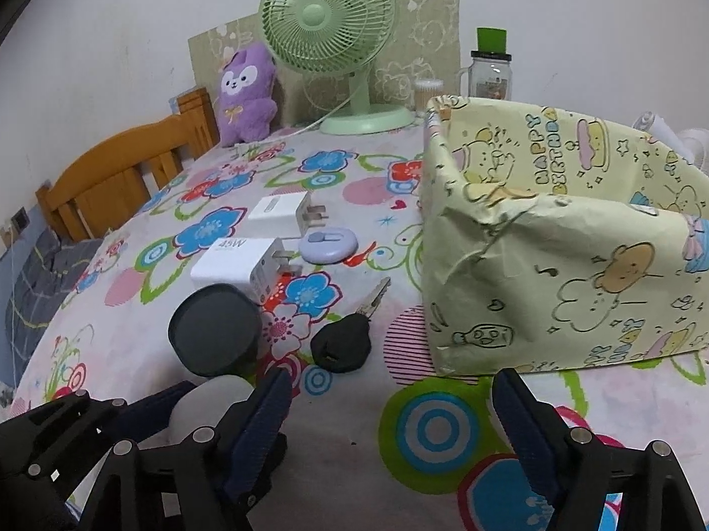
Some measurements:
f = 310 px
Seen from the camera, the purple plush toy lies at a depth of 46.9 cm.
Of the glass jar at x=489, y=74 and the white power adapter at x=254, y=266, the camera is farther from the glass jar.
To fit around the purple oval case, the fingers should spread 4.4 cm.
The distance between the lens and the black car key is 16.0 cm.
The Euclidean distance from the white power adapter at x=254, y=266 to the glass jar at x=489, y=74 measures 48.8 cm.
